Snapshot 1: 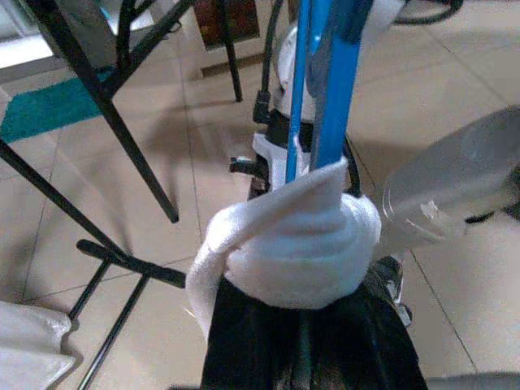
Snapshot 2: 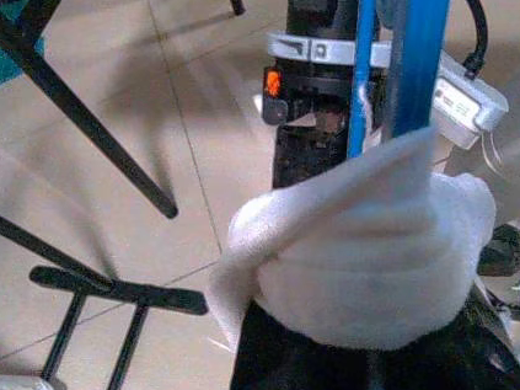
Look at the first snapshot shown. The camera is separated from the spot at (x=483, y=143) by 296 millimetres.
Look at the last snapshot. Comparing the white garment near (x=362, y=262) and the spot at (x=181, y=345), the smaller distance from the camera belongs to the white garment near (x=362, y=262).
